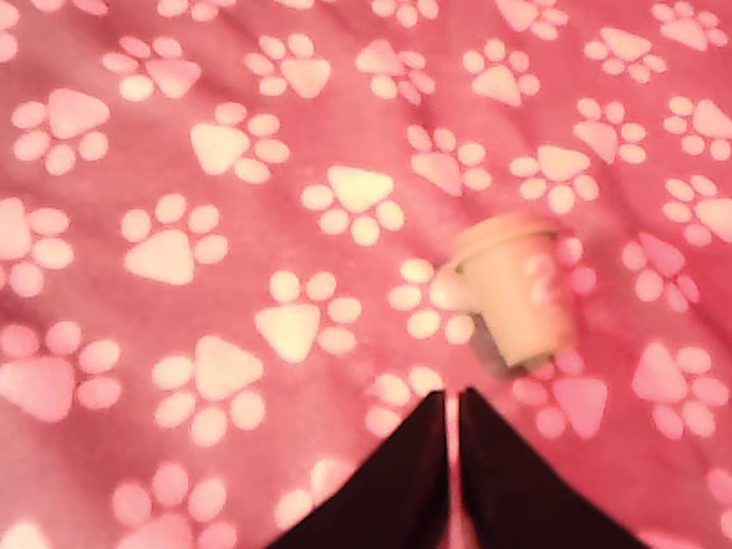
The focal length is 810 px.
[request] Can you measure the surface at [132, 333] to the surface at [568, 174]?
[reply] Somewhere around 16.8 centimeters.
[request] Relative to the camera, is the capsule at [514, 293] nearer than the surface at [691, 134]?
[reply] yes
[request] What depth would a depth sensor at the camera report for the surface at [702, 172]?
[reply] 32.5 centimeters, roughly.
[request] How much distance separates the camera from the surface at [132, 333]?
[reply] Looks like 25.3 centimeters.
